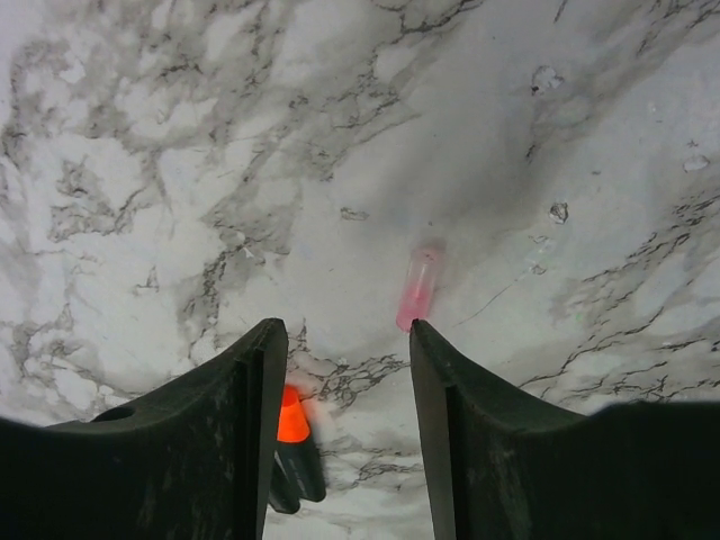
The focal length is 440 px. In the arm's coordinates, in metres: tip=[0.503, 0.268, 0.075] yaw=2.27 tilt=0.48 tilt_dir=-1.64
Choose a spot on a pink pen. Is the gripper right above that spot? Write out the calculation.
Pink pen: pixel (425, 259)
Where the gripper would land: (392, 258)
Error right in the image ~ 0.015 m
Error up in the image ~ 0.002 m
Image right, in the arm's axes = (cos(yaw), sin(yaw)) = (cos(2.27), sin(2.27)) = (-0.644, 0.765)
Image up, in the arm's axes = (-sin(yaw), cos(yaw)) = (-0.765, -0.644)
Move = error right * image right + error up * image up = 0.015 * (-0.644, 0.765) + 0.002 * (-0.765, -0.644) = (-0.011, 0.010) m
Goal = tip + move = (0.503, 0.268) + (-0.011, 0.010) = (0.492, 0.278) m
Distance to move = sqrt((-0.011)**2 + 0.010**2) = 0.015 m
Lined up (within 0.02 m)? 0.015 < 0.02, so yes
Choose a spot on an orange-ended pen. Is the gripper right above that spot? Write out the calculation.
Orange-ended pen: pixel (298, 455)
Where the gripper would land: (392, 258)
Error right in the image ~ -0.056 m
Error up in the image ~ -0.144 m
Image right, in the arm's axes = (cos(yaw), sin(yaw)) = (cos(2.27), sin(2.27)) = (-0.644, 0.765)
Image up, in the arm's axes = (-sin(yaw), cos(yaw)) = (-0.765, -0.644)
Move = error right * image right + error up * image up = -0.056 * (-0.644, 0.765) + (-0.144) * (-0.765, -0.644) = (0.146, 0.050) m
Goal = tip + move = (0.503, 0.268) + (0.146, 0.050) = (0.649, 0.318) m
Distance to move = sqrt(0.146**2 + 0.050**2) = 0.154 m
Lined up (within 0.02 m)? 0.154 >= 0.02, so no
